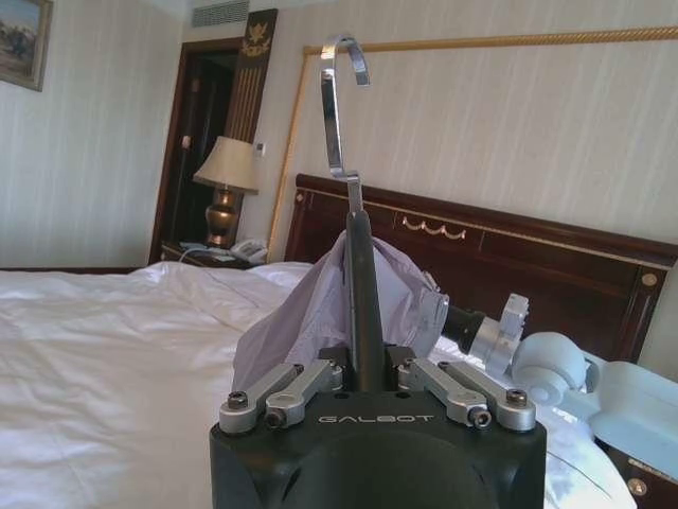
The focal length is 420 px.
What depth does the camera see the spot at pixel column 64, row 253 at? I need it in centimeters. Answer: That's 335.2 cm.
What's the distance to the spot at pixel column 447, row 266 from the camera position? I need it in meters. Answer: Looks like 2.070 m.
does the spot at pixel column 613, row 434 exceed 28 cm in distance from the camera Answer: Yep.
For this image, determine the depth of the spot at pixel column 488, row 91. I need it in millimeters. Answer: 1994 mm from the camera.
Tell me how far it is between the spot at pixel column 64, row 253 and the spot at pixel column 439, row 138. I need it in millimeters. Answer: Around 3059 mm, point to point.
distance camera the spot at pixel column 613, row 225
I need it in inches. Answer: Looks like 66.2 in.
